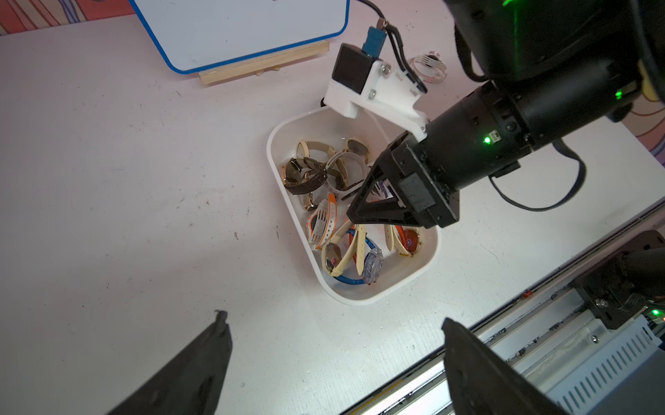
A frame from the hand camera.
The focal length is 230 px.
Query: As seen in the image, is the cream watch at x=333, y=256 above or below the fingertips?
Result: above
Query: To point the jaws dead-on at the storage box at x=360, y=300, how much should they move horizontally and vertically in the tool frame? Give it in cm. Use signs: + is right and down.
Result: (2.8, 11.1)
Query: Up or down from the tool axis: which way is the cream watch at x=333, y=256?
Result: down
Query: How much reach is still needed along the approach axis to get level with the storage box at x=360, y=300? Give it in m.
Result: 0.116
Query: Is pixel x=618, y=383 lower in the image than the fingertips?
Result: yes
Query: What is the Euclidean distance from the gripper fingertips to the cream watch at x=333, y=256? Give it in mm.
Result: 211
